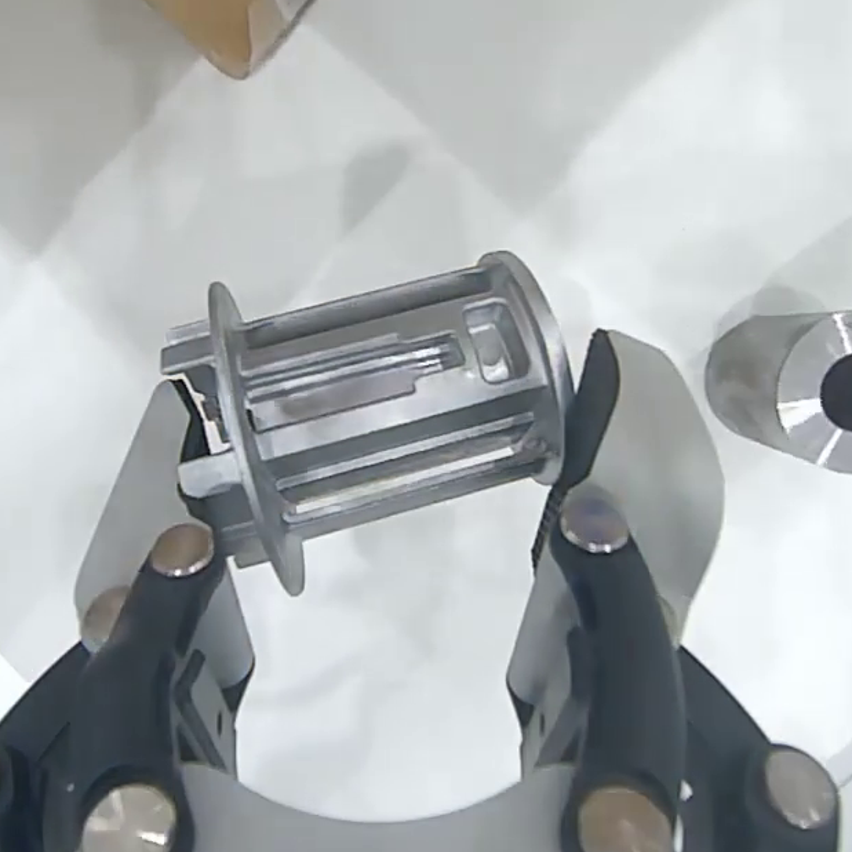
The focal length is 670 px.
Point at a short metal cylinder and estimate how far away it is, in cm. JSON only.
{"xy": [836, 389], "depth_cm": 15.0}
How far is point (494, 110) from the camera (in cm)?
20.8
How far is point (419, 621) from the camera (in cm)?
22.0
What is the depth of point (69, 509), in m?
0.23
